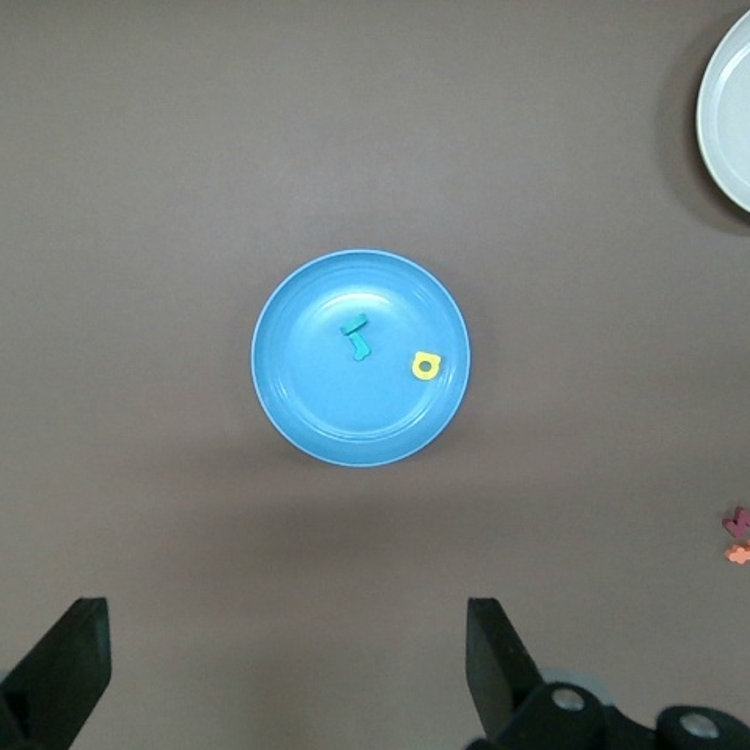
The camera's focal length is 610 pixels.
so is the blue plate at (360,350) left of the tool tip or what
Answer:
No
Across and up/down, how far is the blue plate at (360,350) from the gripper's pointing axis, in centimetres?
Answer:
3.9 centimetres right, 5.6 centimetres up.
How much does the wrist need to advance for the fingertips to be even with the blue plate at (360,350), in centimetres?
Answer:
40.6 centimetres forward.
